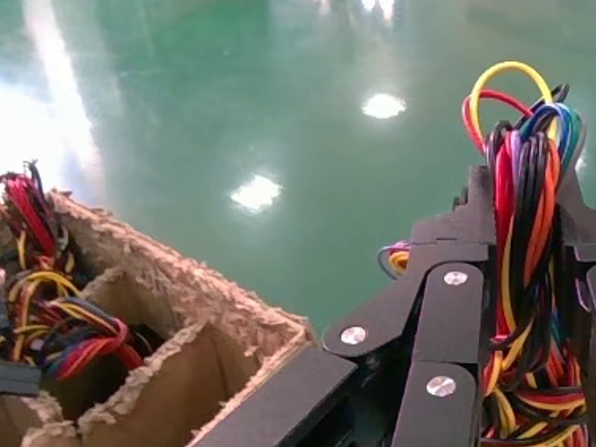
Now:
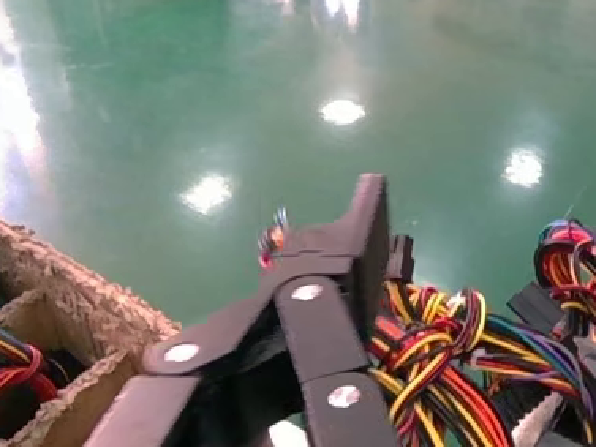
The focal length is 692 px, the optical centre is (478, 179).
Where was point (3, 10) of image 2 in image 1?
[56, 23]
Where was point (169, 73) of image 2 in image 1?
[215, 75]
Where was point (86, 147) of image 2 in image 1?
[140, 150]
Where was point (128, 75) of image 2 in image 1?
[176, 79]
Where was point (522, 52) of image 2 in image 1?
[560, 37]
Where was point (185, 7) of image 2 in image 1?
[227, 10]
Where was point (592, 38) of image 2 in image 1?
out of view
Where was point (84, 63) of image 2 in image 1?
[134, 70]
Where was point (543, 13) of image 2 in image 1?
out of view
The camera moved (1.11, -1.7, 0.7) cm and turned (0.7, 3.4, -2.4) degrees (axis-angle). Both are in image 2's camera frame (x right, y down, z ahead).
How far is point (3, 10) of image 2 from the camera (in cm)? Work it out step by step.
Same point in image 1: (56, 23)
Lens distortion: small
Corrected for the turn = (56, 23) rotated by (-0.7, -3.4, 2.4) degrees = (6, 7)
Disparity in x = 6 − 3 = 3 px, too small to triangulate
Depth by eye ≈ 295.4 cm
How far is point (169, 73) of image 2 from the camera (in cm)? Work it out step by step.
Same point in image 1: (215, 75)
Lens distortion: small
Corrected for the turn = (215, 75) rotated by (-0.7, -3.4, 2.4) degrees = (172, 69)
Disparity in y = 69 − 73 = -4 px, too small to triangulate
Depth by eye ≈ 267.9 cm
